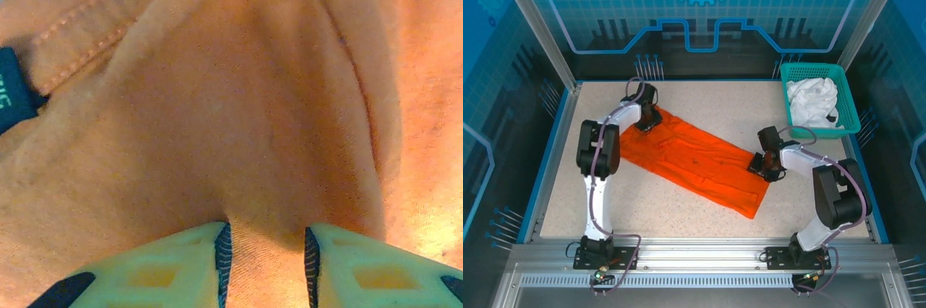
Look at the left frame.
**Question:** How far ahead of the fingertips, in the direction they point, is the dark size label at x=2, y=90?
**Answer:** 1.1 cm forward.

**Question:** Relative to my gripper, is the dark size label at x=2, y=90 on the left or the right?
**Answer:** Left, judging by the image.

